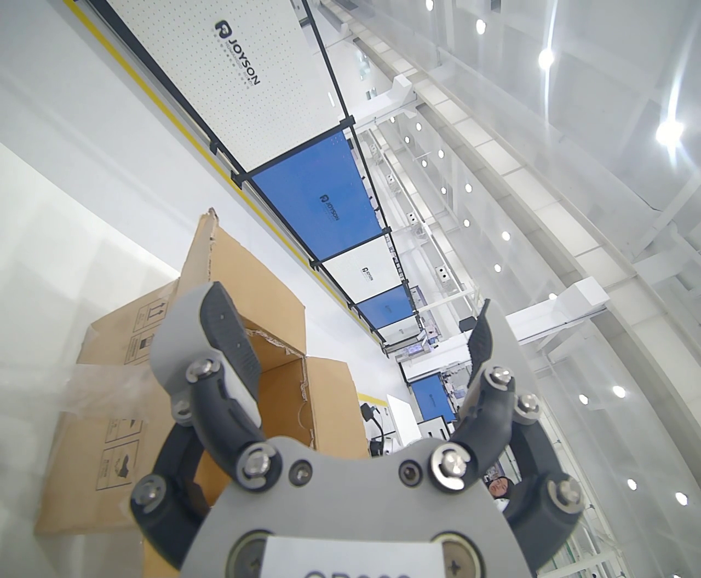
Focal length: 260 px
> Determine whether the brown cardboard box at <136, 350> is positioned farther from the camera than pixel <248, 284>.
nope
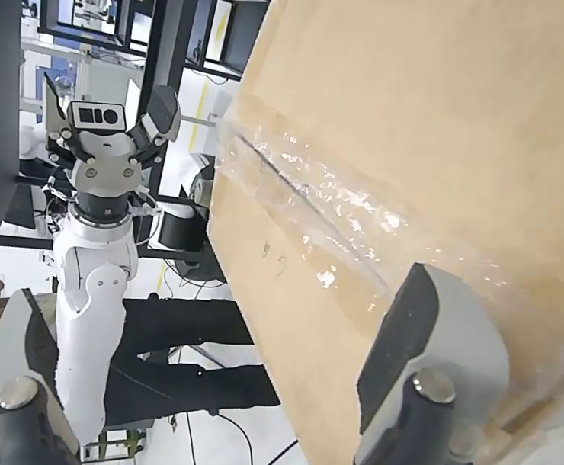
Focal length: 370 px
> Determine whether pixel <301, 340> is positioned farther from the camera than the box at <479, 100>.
yep
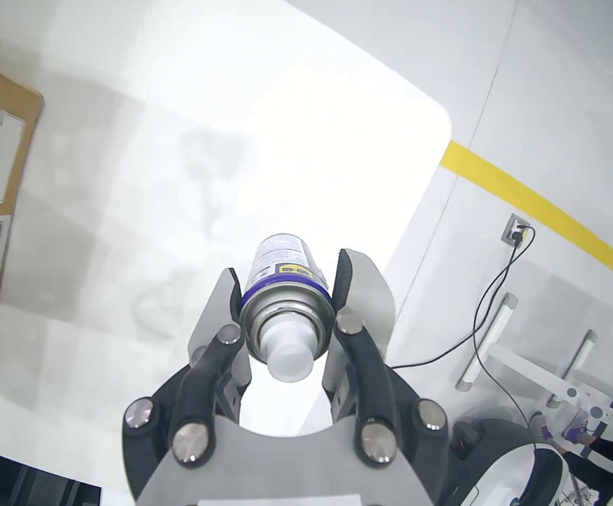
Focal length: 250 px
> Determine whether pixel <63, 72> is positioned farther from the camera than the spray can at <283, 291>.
yep
